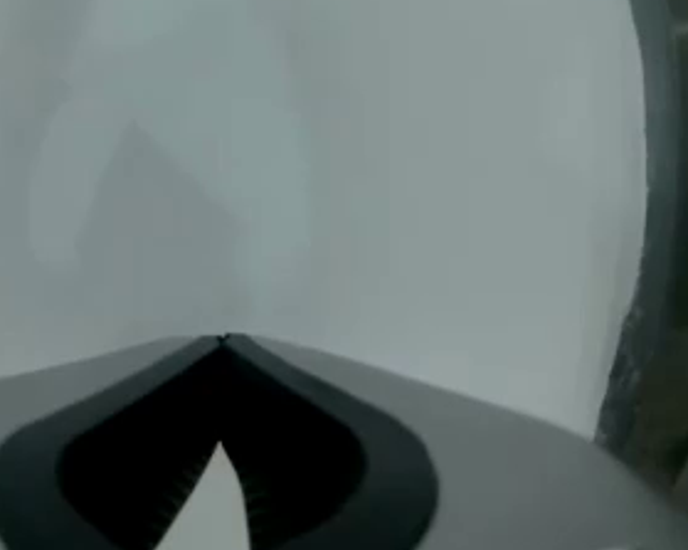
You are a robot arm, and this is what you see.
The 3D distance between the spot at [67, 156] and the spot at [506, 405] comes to 0.379 m.
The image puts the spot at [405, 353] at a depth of 0.263 m.
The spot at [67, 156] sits 0.235 m from the camera.
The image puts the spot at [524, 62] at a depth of 0.200 m.
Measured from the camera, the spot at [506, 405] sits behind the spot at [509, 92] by 0.063 m.
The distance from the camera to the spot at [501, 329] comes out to 0.253 m.
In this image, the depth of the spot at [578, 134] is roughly 0.211 m.
